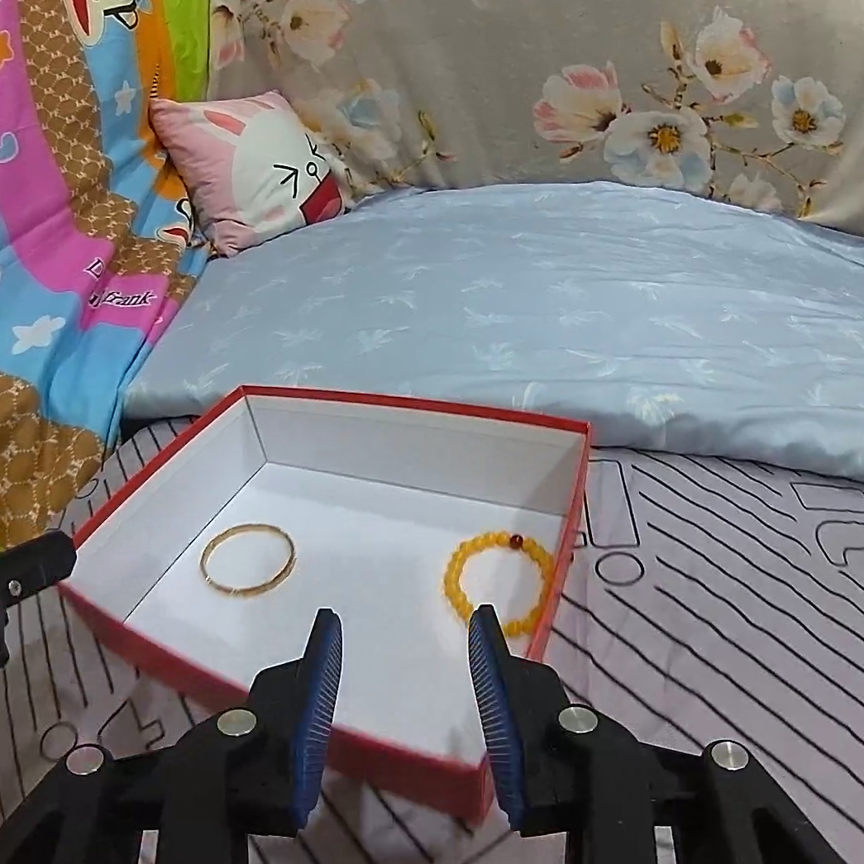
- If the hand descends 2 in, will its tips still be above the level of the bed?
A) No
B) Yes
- B
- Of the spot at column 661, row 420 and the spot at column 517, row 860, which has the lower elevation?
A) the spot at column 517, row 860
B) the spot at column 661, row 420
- A
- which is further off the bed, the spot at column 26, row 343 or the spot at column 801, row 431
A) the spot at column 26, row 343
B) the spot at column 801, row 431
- A
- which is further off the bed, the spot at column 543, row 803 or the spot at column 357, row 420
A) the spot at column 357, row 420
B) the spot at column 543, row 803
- B
